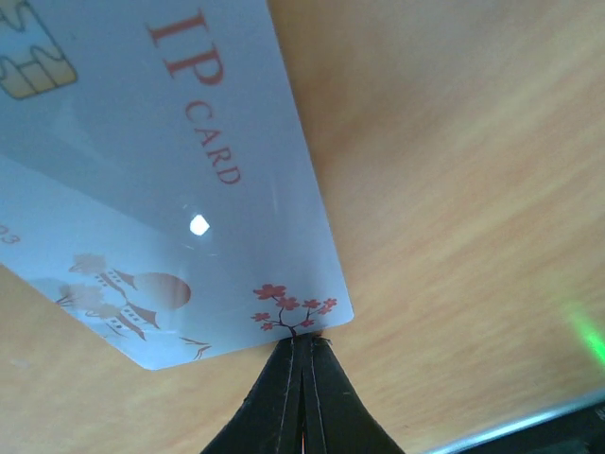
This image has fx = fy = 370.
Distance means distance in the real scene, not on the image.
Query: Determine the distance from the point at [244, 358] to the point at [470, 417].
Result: 12.3 cm
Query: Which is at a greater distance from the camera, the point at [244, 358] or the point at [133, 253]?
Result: The point at [244, 358]
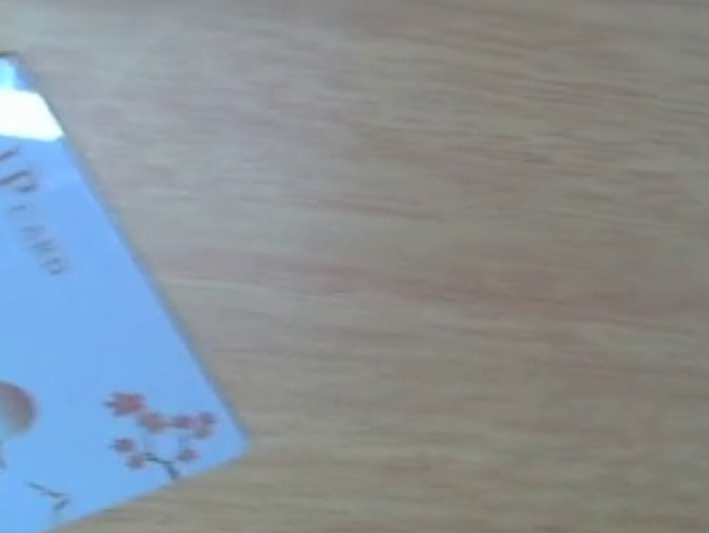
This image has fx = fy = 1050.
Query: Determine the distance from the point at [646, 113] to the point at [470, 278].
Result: 3.8 cm
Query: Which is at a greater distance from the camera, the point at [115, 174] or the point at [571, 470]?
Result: The point at [571, 470]
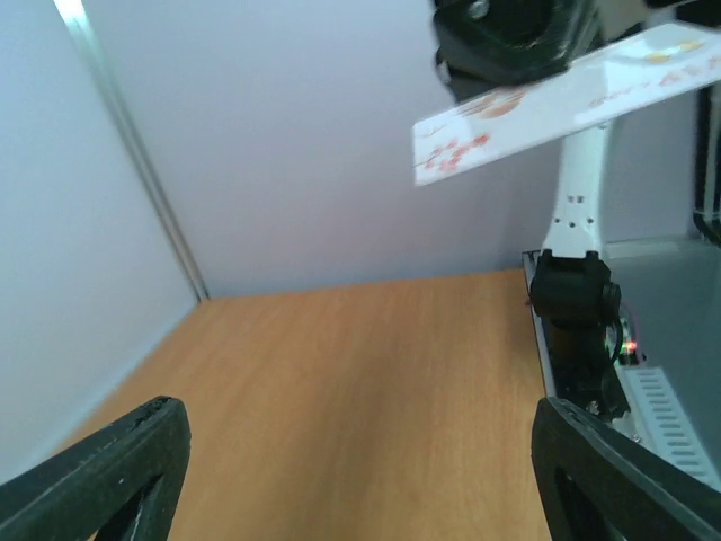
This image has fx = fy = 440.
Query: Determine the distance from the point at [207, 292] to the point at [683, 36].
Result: 103.3 cm
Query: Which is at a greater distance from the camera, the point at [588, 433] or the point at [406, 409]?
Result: The point at [406, 409]
